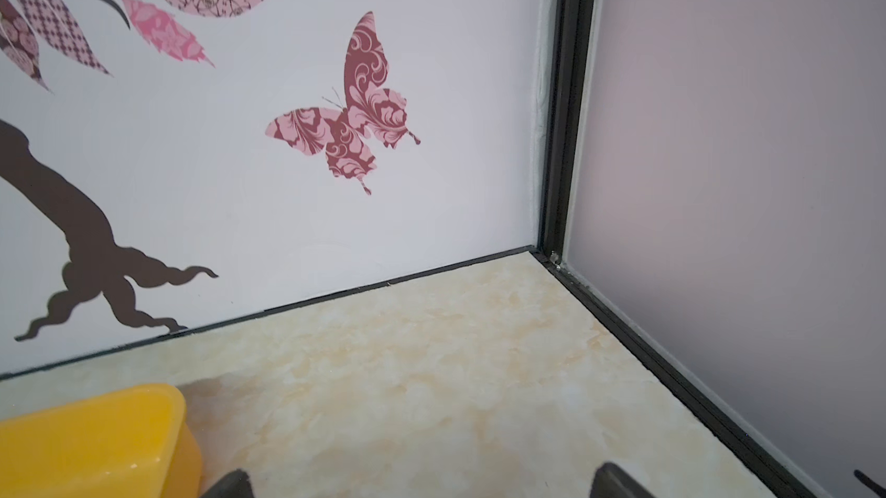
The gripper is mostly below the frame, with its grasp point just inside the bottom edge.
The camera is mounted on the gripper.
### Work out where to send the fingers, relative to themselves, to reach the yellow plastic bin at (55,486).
left 0.303m; down 0.188m; forward 0.133m

